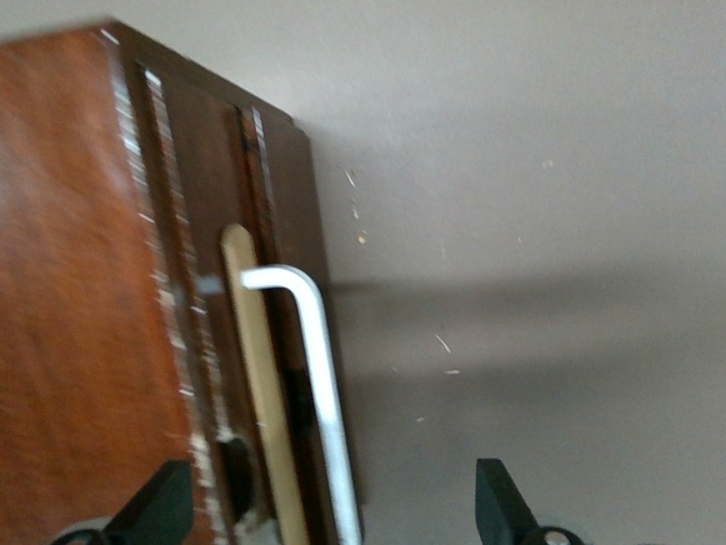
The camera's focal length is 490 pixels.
Given pixel (180, 246) and pixel (692, 65), return the one closer to the camera.
pixel (180, 246)
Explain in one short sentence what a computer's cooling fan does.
It moves air through the computer to carry heat away from its parts.
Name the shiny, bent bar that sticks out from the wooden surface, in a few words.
A handle
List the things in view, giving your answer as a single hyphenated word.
handle-wood-wall-gripper
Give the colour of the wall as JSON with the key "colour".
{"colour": "grey"}
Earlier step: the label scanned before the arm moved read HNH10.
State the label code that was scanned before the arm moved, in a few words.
HNH10
What distance is pixel (459, 454) from the camera at in mm? Just the number.
383
Which one is more distant from the lens: pixel (477, 58) or the handle at (325, 395)?
pixel (477, 58)
